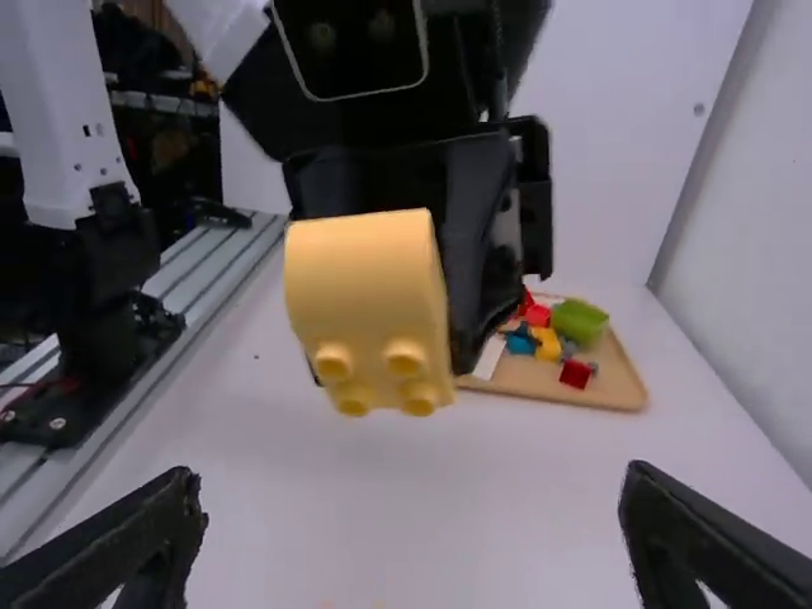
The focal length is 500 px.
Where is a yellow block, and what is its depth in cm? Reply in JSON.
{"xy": [364, 284], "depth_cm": 10.3}
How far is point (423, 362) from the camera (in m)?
0.106
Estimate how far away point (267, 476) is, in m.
0.433
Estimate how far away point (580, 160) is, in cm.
82.9
